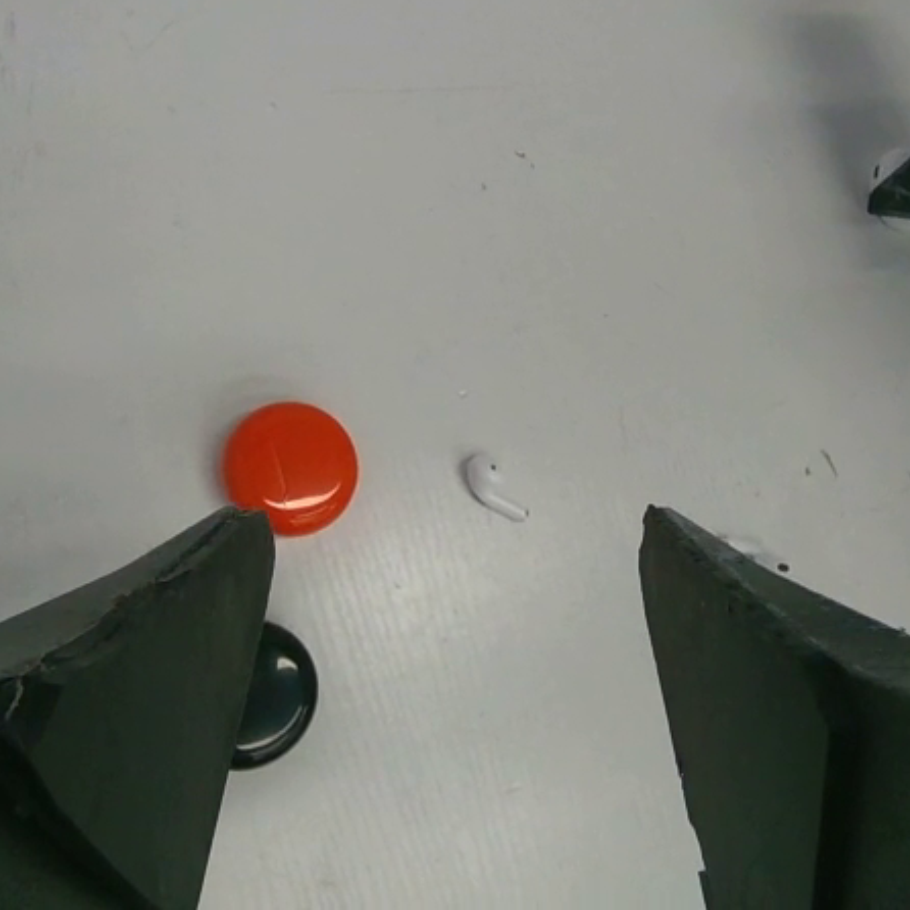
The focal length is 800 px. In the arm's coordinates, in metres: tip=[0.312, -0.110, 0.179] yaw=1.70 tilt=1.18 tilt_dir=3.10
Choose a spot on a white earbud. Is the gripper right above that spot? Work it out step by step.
White earbud: pixel (482, 472)
Where the gripper would land: (292, 584)
Offset right in the image: about 0.072 m
Offset up in the image: about 0.047 m
Image right, in the arm's axes = (cos(yaw), sin(yaw)) = (cos(1.70), sin(1.70)) = (-0.129, 0.992)
Image up, in the arm's axes = (-sin(yaw), cos(yaw)) = (-0.992, -0.129)
Move = offset right * image right + offset up * image up = 0.072 * (-0.129, 0.992) + 0.047 * (-0.992, -0.129) = (-0.056, 0.065) m
Target = tip + move = (0.312, -0.110) + (-0.056, 0.065) = (0.256, -0.045) m
Length of the move = sqrt((-0.056)^2 + 0.065^2) = 0.086 m
Lined up (within 0.02 m)? 0.086 >= 0.02, so no
